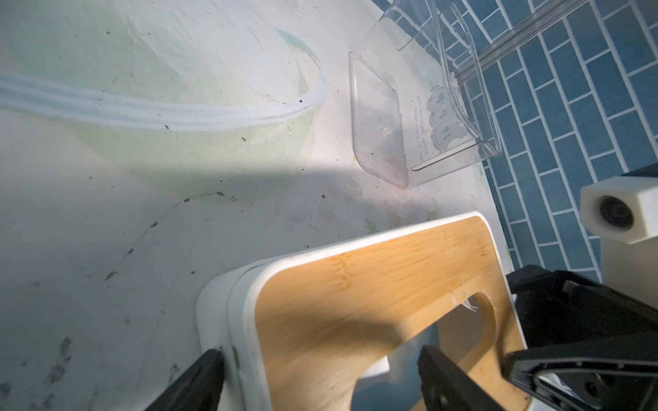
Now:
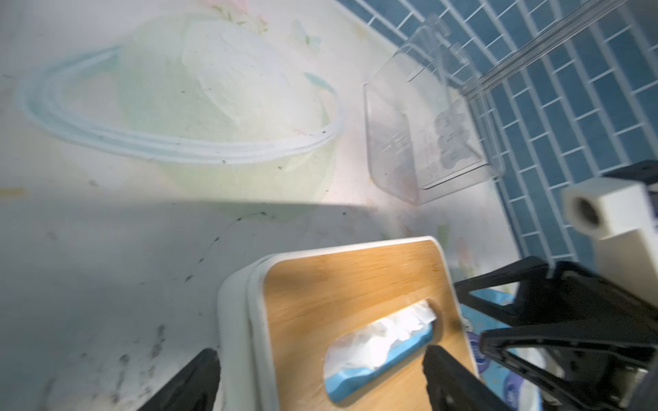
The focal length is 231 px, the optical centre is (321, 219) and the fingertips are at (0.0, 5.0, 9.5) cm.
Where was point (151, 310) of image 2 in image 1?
[51, 319]
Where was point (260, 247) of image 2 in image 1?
[216, 236]
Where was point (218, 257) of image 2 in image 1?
[155, 248]
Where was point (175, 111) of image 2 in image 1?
[94, 55]
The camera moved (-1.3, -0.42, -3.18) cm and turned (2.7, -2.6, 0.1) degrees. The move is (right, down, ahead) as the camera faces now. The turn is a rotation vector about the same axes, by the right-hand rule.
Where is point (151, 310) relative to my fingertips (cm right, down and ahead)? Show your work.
In image 1: (51, 319)
Lens distortion: small
Without the rotation = (51, 319) rotated by (-2.7, 2.6, -0.1) degrees = (69, 327)
Parallax in x = 69 − 151 = -82 px
Pixels from centre = 69 − 321 = -252 px
Depth = (focal length × move right − pixels from centre × move ahead) ÷ parallax = (231 × (-1.3) − (-252) × (-3.18)) ÷ (-82) = (-300.3 − 801.36) ÷ (-82) = -1101.66 ÷ (-82) = 13.4 cm
Right of the camera ≈ -9.9 cm
Down from the camera ≈ 4.9 cm
From the fingertips = (right, down, depth) − fingertips = (-9.9, 4.9, 13.4) − (0.0, 5.0, 9.5) = (-9.9, -0.1, 3.9) cm
If I closed now, would that point be between the fingertips? no
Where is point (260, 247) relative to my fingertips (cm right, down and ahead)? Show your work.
In image 1: (216, 236)
Lens distortion: small
Without the rotation = (216, 236) rotated by (-2.7, 2.6, -0.1) degrees = (228, 247)
Parallax in x = 228 − 260 = -32 px
Pixels from centre = 228 − 321 = -93 px
Depth = (focal length × move right − pixels from centre × move ahead) ÷ parallax = (231 × (-1.3) − (-93) × (-3.18)) ÷ (-32) = (-300.3 − 295.74) ÷ (-32) = -596.04 ÷ (-32) = 18.6 cm
Right of the camera ≈ -4.9 cm
Down from the camera ≈ 2.1 cm
From the fingertips = (right, down, depth) − fingertips = (-4.9, 2.1, 18.6) − (0.0, 5.0, 9.5) = (-4.9, -2.9, 9.1) cm
If I closed now, would that point be between the fingertips? no
